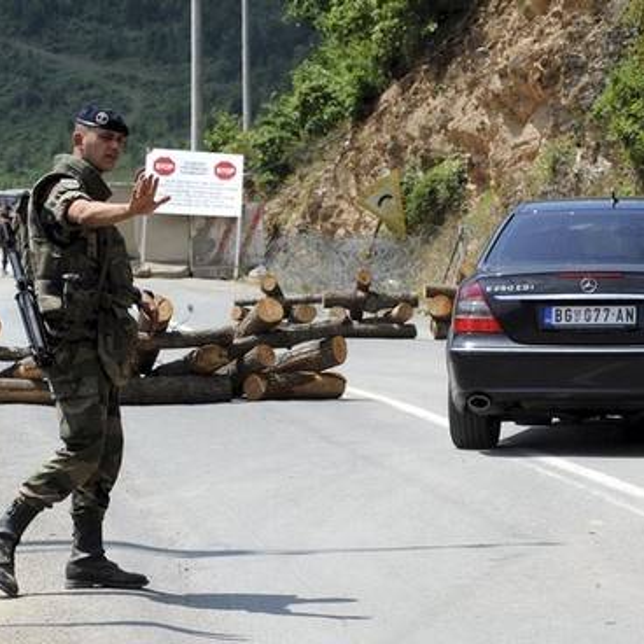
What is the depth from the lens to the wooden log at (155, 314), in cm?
1728.1
